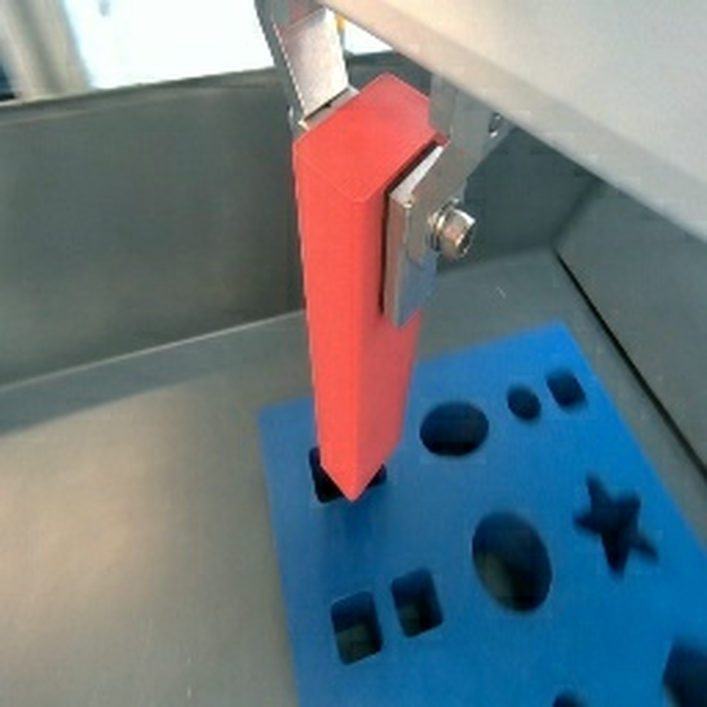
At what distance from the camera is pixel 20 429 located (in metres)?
0.322

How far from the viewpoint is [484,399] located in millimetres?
284

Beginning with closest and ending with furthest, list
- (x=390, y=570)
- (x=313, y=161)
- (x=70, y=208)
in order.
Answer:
(x=313, y=161), (x=390, y=570), (x=70, y=208)

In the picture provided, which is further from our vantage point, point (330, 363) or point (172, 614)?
point (172, 614)

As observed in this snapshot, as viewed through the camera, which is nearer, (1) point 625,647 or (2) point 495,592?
(1) point 625,647

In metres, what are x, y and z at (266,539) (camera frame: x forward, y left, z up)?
(0.286, 0.053, -0.093)

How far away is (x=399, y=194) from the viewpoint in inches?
4.44

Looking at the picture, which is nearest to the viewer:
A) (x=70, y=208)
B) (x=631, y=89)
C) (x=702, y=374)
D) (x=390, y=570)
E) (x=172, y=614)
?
(x=631, y=89)

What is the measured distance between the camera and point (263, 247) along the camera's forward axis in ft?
1.150

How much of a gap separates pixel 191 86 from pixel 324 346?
212 mm

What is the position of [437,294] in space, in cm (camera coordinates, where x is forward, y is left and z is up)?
(40.3, -8.6, 4.1)

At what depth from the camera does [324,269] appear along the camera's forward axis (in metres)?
0.132

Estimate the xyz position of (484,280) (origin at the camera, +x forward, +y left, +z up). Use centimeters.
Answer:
(41.3, -13.4, 5.3)

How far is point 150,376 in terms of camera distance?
0.348 metres

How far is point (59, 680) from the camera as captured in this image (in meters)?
0.244

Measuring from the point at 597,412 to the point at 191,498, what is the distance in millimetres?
277

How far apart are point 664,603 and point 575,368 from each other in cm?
11.7

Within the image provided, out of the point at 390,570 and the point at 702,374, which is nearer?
the point at 390,570

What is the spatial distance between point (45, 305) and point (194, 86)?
168 millimetres

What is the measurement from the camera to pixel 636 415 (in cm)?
34.1

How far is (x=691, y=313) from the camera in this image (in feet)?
1.089

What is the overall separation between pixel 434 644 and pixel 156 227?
0.279m

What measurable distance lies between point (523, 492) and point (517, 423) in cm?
3.6
